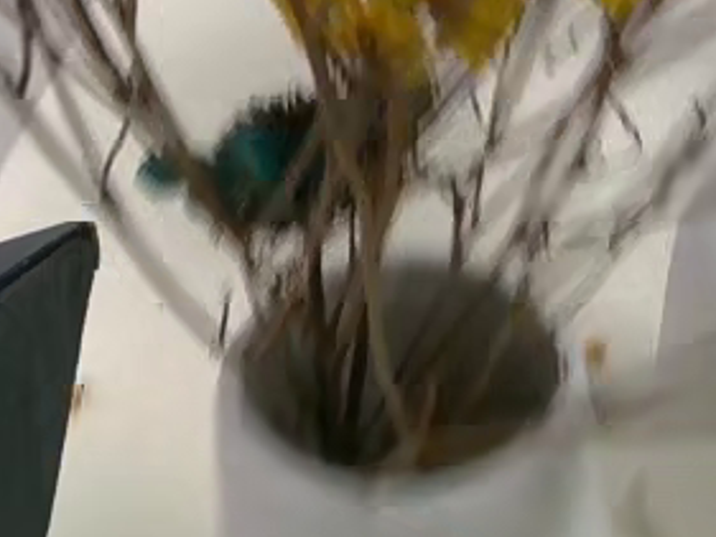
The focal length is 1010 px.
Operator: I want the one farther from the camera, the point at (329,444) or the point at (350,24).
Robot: The point at (329,444)
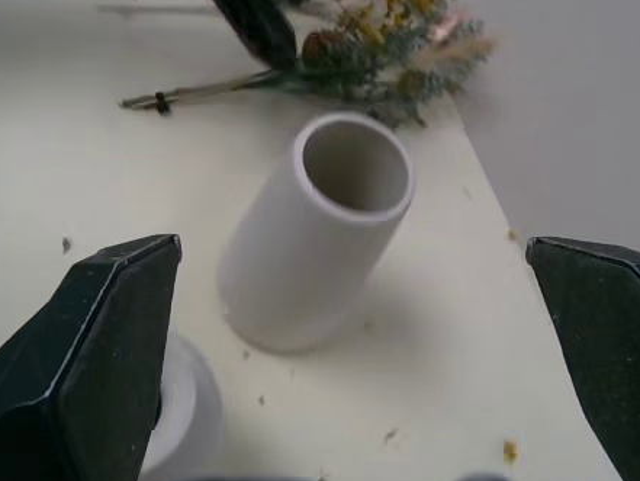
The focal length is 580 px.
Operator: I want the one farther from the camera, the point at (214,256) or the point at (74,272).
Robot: The point at (214,256)
